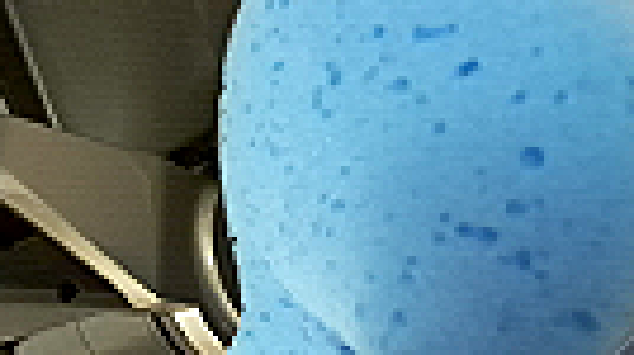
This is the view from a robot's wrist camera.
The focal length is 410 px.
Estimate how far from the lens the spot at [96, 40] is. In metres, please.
It's roughly 0.331 metres from the lens.
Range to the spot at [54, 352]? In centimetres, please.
It's 25.2 centimetres away.
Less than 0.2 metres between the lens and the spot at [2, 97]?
no
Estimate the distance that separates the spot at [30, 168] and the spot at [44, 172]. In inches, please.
That's roughly 0.2 inches.
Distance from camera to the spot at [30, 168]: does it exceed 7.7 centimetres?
yes
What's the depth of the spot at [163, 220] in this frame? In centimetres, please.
Its depth is about 20.8 centimetres.
